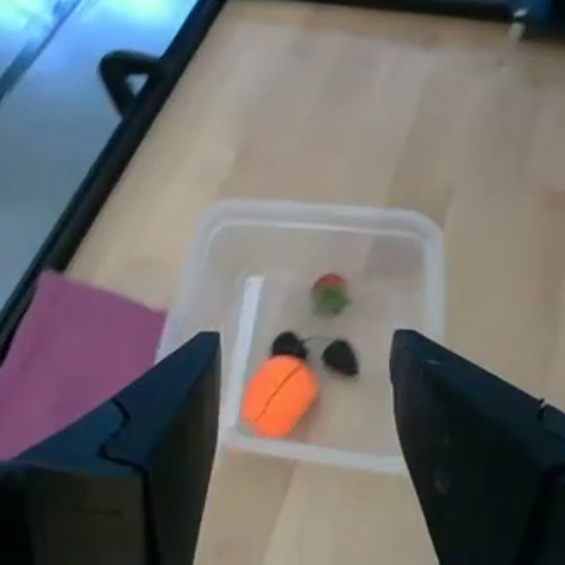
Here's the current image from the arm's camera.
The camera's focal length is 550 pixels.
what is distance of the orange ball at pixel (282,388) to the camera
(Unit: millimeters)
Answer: About 346 mm from the camera.
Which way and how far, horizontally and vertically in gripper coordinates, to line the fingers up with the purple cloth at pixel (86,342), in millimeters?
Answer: The sideways and vertical offset from the gripper's axis to the purple cloth at pixel (86,342) is 131 mm to the left and 145 mm down.
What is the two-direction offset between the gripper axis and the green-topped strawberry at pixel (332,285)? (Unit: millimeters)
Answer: You'd move 54 mm to the right and 101 mm down.
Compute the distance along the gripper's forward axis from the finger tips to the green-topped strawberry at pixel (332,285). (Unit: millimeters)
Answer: 284 mm in the pointing direction.
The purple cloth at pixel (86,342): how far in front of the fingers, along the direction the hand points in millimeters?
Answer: About 277 mm, forward only.
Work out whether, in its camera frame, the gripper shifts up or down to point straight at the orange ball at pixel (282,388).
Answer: Nudge it down.
